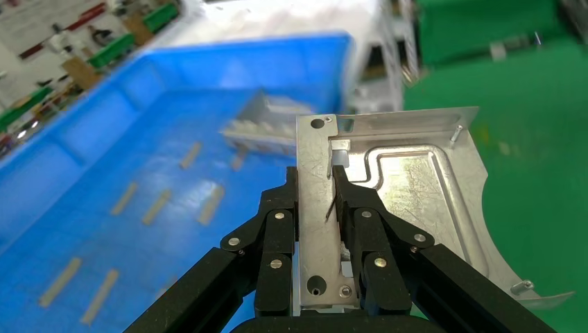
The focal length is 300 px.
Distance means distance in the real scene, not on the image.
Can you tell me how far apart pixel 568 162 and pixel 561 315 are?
0.254m

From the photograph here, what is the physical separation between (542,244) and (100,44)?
3.809m

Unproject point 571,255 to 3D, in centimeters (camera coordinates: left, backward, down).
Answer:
(-36.5, -39.5, 11.3)

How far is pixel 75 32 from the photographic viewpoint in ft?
9.509

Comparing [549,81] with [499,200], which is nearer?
[499,200]

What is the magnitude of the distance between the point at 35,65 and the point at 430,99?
11.187ft

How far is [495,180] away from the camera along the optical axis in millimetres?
508

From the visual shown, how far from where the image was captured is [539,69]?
63.7 cm

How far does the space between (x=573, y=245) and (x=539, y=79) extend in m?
0.384

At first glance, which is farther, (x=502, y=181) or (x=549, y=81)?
(x=549, y=81)

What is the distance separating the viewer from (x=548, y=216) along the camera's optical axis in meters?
0.438

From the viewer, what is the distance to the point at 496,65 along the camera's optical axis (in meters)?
0.694

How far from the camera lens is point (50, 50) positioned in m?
2.775

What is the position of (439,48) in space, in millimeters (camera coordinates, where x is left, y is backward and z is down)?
(-583, -1203, -487)

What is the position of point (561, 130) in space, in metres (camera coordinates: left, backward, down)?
(-0.468, -0.524, -0.070)

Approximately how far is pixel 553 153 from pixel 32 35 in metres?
3.731

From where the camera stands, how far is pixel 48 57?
276.5cm

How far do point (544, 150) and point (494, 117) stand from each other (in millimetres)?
117

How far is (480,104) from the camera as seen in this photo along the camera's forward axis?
24.99 inches

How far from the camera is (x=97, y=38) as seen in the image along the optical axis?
3046mm
